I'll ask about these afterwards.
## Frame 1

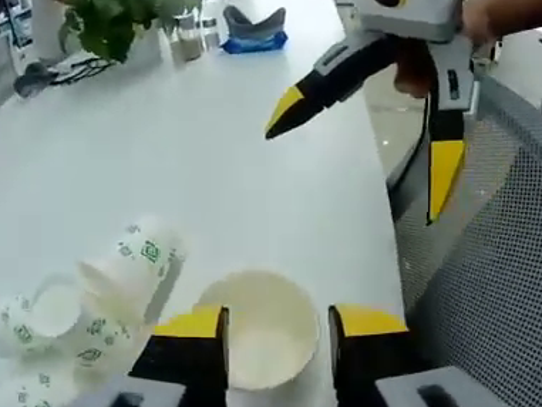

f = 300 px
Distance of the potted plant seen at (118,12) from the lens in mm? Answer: It's roughly 528 millimetres from the lens.
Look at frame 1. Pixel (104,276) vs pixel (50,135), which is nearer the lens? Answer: Looks like pixel (104,276).
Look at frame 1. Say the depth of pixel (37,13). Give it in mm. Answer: Depth: 870 millimetres.
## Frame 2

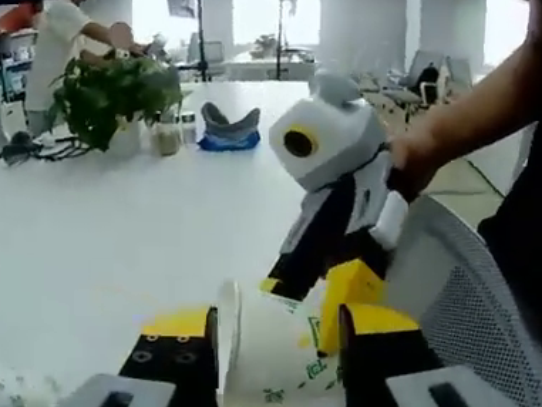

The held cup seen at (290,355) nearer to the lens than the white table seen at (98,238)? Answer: yep
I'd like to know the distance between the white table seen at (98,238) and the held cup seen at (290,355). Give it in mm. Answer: My estimate is 397 millimetres.
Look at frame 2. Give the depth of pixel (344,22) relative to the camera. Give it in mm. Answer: Approximately 4622 millimetres.
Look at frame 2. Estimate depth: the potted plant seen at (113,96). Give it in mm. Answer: Estimated at 655 millimetres.
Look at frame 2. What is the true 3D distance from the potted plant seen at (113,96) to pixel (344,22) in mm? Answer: I get 5269 millimetres.
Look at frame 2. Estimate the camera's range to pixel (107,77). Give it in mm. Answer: Looks like 661 millimetres.
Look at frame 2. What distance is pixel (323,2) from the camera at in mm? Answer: Looks like 4503 millimetres.
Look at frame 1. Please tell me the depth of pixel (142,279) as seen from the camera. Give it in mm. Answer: About 235 millimetres from the camera.
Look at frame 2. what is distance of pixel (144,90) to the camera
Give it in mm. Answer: Roughly 719 millimetres from the viewpoint.
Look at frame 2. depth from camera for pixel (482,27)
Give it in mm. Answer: Roughly 3601 millimetres from the viewpoint.
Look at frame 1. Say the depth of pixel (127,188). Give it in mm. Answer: I'd say 383 millimetres.
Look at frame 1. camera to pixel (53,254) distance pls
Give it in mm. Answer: It's 304 millimetres away.
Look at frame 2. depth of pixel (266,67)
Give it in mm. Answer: Approximately 3277 millimetres.
